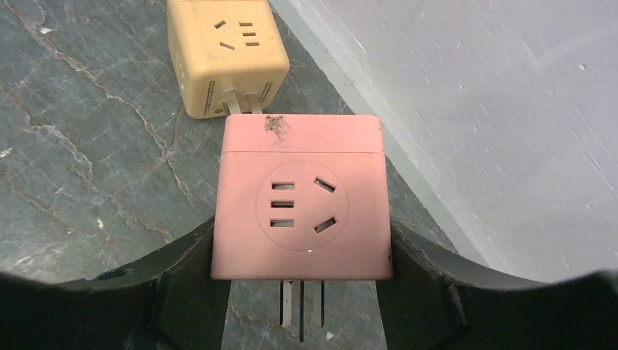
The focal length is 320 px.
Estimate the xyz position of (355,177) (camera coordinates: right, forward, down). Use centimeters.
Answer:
(1.6, 11.3, 0.1)

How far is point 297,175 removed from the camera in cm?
11.2

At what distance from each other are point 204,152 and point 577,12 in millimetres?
214

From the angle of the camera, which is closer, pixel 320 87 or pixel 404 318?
pixel 404 318

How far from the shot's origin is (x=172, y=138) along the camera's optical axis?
0.201 metres

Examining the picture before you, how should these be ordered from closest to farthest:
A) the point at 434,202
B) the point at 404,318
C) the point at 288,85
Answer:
1. the point at 404,318
2. the point at 288,85
3. the point at 434,202

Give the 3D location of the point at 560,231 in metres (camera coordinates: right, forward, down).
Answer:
(0.176, 0.224, 0.040)

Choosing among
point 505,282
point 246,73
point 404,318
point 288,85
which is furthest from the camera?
point 288,85

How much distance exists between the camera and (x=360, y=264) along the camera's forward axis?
0.344 feet

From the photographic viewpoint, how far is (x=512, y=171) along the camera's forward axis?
0.743 ft

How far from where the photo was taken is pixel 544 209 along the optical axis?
0.224m

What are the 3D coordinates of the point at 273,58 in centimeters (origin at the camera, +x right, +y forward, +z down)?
(-1.9, 17.8, -6.4)

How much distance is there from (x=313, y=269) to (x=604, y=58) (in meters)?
0.179

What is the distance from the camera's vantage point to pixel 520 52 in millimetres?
184

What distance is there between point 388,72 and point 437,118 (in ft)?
0.175

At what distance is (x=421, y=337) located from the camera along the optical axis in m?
0.082

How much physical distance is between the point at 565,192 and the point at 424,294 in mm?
189

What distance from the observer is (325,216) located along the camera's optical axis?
4.27 inches

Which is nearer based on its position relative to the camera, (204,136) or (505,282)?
(505,282)

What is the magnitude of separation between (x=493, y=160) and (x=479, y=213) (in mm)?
54

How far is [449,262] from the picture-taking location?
84 millimetres

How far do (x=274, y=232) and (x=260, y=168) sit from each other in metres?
0.023

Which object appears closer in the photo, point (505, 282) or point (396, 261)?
point (505, 282)
